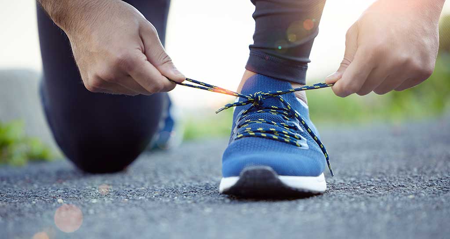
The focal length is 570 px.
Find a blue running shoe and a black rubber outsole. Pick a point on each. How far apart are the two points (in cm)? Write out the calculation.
Blue running shoe: pixel (273, 146), depth ≈ 59.2 cm
Black rubber outsole: pixel (264, 185), depth ≈ 54.2 cm
Offset across the image ≈ 3.6 cm
Depth offset = 59.2 - 54.2 = 5.0 cm
Total distance = √(offset across the image² + depth offset²) = √(3.6² + 5.0²) = 6.2 cm
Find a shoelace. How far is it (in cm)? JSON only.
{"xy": [272, 109], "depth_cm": 64.6}
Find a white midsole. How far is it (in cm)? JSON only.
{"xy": [287, 181], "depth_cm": 55.6}
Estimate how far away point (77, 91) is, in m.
0.849
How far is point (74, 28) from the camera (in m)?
0.602
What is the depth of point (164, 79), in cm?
57.1
